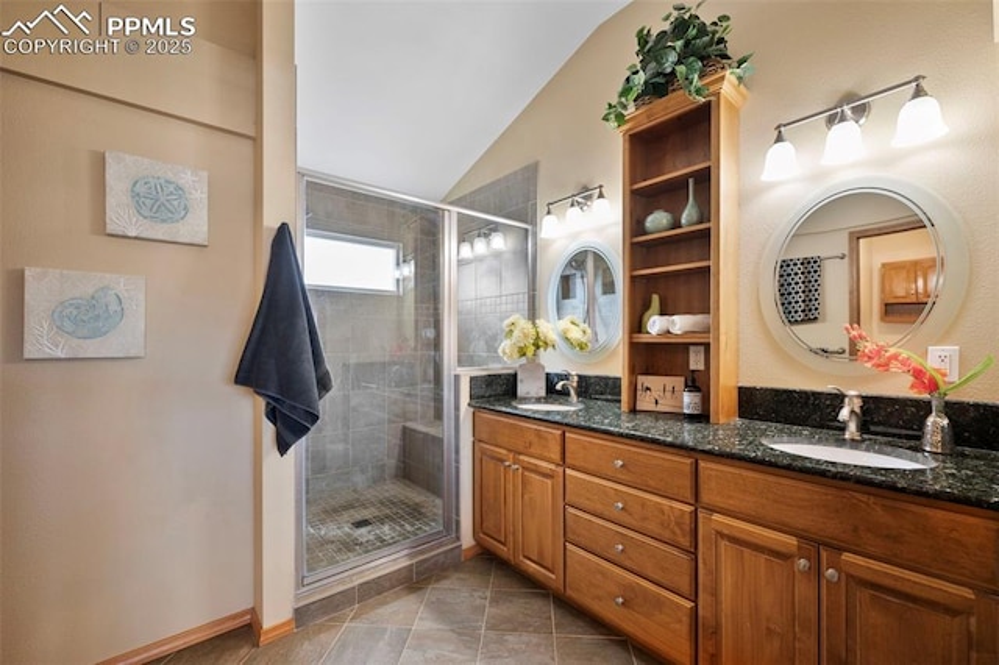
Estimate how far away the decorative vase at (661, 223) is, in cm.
205.1
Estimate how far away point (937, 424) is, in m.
1.297
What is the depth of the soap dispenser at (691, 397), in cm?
191.6
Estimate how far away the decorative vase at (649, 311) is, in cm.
214.1
